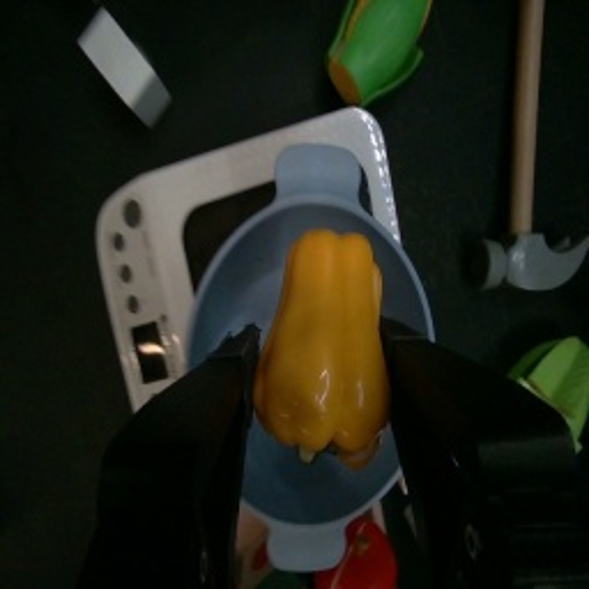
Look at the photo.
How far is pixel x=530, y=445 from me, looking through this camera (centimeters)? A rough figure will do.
~7 centimeters
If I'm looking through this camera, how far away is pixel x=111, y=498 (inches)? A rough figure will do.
~3 inches
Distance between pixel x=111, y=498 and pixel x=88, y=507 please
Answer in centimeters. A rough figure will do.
~21 centimeters
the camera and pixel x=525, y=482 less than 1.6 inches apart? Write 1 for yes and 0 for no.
0
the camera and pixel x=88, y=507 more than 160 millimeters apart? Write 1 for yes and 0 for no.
1
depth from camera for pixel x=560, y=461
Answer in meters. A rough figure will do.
~0.07 meters
